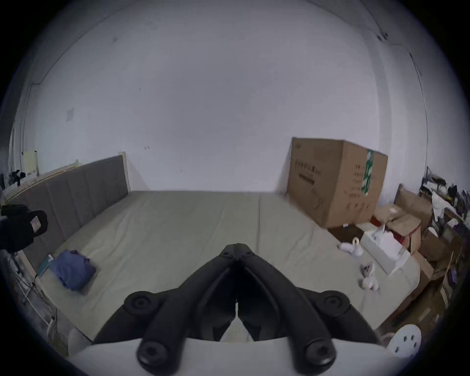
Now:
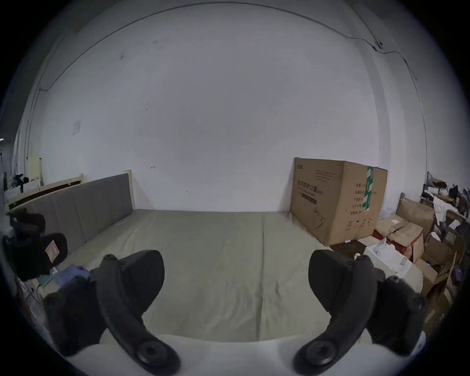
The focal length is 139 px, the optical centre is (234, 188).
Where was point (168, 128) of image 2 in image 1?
[163, 108]
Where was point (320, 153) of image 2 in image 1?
[319, 135]
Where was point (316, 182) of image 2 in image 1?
[315, 162]
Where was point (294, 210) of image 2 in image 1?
[291, 191]
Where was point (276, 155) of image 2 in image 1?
[274, 134]
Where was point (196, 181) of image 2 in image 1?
[191, 160]
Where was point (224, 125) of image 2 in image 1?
[220, 103]
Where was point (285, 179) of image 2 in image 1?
[283, 159]
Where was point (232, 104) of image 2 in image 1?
[229, 82]
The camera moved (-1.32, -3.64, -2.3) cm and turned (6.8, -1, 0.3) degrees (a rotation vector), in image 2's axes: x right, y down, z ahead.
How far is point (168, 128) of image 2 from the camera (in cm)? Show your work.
Same point in image 1: (163, 108)
Lens distortion: too large to triangulate
Depth ≈ 102.2 cm
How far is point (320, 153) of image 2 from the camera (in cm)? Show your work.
Same point in image 1: (319, 135)
Lens distortion: too large to triangulate
Depth ≈ 110.7 cm
